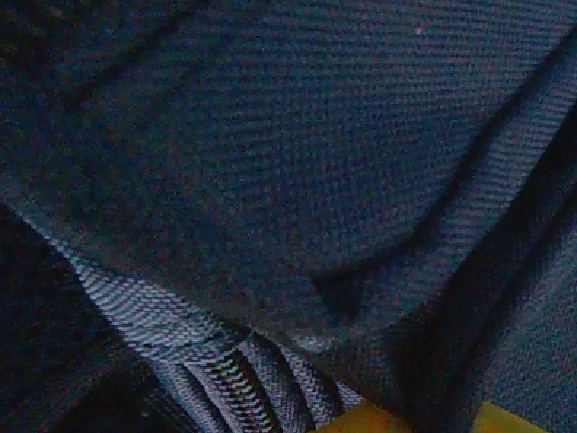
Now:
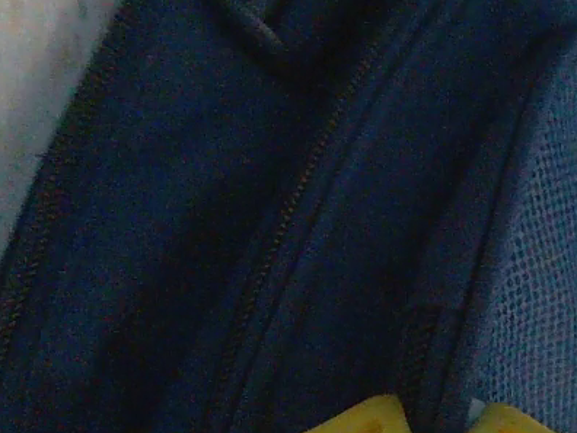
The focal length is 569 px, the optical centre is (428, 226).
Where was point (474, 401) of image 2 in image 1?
on the gripper
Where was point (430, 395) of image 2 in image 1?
on the gripper
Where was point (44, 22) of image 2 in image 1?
out of view
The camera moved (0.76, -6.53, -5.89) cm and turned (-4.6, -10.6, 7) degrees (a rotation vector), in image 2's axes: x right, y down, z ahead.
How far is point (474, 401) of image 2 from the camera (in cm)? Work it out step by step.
Match in image 1: it moves with the camera, so can't triangulate
Estimated depth ≈ 8.9 cm
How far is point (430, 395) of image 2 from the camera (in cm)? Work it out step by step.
Match in image 1: it moves with the camera, so can't triangulate
Estimated depth ≈ 8.9 cm
